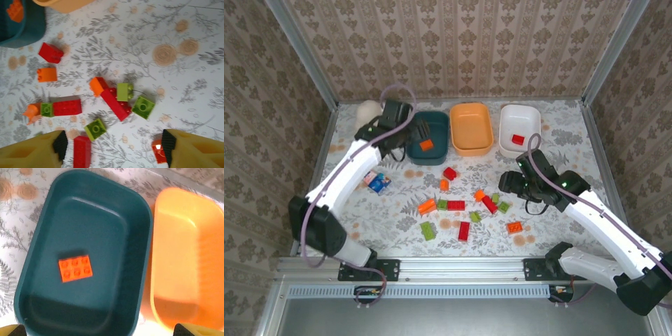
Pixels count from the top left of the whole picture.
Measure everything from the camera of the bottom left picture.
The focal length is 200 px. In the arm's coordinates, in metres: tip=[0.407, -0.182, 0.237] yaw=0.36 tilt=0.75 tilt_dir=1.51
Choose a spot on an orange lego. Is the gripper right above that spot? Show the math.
Orange lego: pixel (75, 268)
Going straight down, the gripper lands at: (47, 315)
Gap right in the image ≈ 0.036 m
Gap up in the image ≈ 0.069 m
Image right, in the arm's axes = (cos(yaw), sin(yaw)) = (cos(0.36), sin(0.36)) = (0.936, 0.352)
Image up, in the arm's axes = (-sin(yaw), cos(yaw)) = (-0.352, 0.936)
Move = gap right · image right + gap up · image up = 0.036 · (0.936, 0.352) + 0.069 · (-0.352, 0.936) = (0.009, 0.077) m
Goal = tip + move = (0.407, -0.182) + (0.009, 0.077) = (0.416, -0.105) m
Length of the move = √(0.009² + 0.077²) = 0.078 m
Lined up (within 0.02 m)? 0.078 ≥ 0.02, so no
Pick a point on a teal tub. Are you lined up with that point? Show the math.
Teal tub: pixel (34, 276)
Going straight down, the gripper lands at: (47, 315)
Gap right in the image ≈ -0.023 m
Gap up in the image ≈ 0.057 m
Image right, in the arm's axes = (cos(yaw), sin(yaw)) = (cos(0.36), sin(0.36)) = (0.936, 0.352)
Image up, in the arm's axes = (-sin(yaw), cos(yaw)) = (-0.352, 0.936)
Move = gap right · image right + gap up · image up = -0.023 · (0.936, 0.352) + 0.057 · (-0.352, 0.936) = (-0.042, 0.045) m
Goal = tip + move = (0.407, -0.182) + (-0.042, 0.045) = (0.365, -0.137) m
Length of the move = √((-0.042)² + 0.045²) = 0.062 m
Lined up (within 0.02 m)? 0.062 ≥ 0.02, so no
